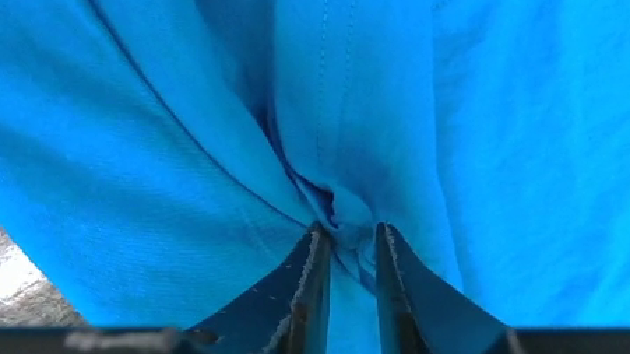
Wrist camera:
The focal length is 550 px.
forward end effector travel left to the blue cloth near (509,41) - 5.9 cm
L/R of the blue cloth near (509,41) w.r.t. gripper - right
